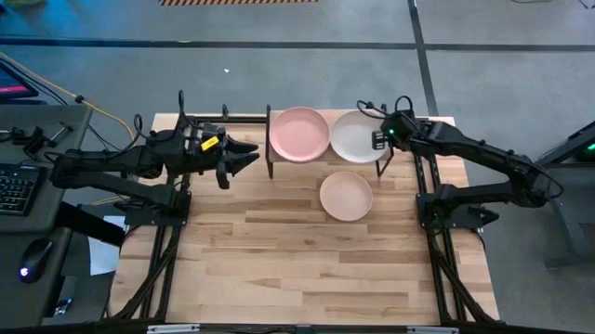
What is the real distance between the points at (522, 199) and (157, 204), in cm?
96.8
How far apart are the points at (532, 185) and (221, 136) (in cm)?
75.1
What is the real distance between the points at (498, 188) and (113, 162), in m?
0.945
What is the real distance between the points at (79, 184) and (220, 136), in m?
0.375
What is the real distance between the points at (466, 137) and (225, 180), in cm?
57.0
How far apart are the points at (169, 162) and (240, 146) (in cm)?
16.6
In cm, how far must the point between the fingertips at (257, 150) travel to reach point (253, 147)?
1.8
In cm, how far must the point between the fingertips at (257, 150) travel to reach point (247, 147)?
2.8
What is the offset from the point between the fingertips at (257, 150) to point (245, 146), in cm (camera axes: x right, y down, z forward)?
-3.0, -1.2, 0.5
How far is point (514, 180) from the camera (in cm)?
67.7
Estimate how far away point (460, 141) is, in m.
0.701
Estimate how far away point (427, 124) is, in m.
0.768
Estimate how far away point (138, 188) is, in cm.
86.3
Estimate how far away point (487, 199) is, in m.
0.793
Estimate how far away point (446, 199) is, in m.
0.890
